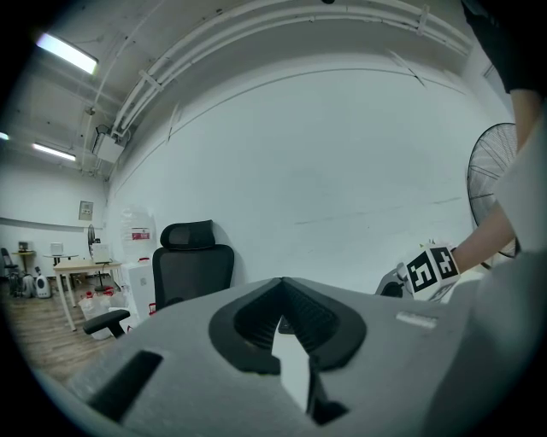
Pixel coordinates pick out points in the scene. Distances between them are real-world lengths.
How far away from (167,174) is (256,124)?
2.983 ft

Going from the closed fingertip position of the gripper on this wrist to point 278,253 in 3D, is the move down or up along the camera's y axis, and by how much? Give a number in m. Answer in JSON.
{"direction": "down", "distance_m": 0.118}

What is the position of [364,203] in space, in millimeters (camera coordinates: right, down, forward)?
(394, -59, 505)

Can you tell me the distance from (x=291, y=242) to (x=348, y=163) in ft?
1.521

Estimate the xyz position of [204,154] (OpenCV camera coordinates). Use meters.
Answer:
(-0.504, -0.441, 0.799)

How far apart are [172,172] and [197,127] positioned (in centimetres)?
44.6

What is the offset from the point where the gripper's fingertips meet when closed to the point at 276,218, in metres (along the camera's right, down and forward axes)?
(-0.003, -0.047, 0.500)

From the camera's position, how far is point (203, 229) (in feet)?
2.107

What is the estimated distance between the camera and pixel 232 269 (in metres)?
0.602

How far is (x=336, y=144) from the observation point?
1.834 feet

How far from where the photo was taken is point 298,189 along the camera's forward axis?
1.943 ft

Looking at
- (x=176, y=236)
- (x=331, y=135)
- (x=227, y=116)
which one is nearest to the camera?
(x=331, y=135)

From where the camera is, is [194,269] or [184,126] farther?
[184,126]

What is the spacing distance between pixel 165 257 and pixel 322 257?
0.846 metres

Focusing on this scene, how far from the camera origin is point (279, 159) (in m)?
0.635

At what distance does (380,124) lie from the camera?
1.623ft

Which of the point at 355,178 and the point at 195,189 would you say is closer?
the point at 355,178

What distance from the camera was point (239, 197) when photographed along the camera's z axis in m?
0.678

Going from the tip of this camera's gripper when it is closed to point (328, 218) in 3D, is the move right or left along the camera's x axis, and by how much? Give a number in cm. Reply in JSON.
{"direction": "right", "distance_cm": 22.6}

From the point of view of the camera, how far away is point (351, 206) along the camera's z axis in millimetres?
520

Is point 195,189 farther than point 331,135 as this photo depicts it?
Yes

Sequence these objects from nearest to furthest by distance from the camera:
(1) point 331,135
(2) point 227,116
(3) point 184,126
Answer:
(1) point 331,135 → (2) point 227,116 → (3) point 184,126

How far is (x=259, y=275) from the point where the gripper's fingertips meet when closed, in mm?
559

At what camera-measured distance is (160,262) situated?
0.579 m

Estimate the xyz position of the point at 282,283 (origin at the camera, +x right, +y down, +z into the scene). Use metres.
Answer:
(0.006, 0.056, 0.101)

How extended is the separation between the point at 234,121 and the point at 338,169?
0.759 metres

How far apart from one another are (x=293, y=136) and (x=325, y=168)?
9.87 inches
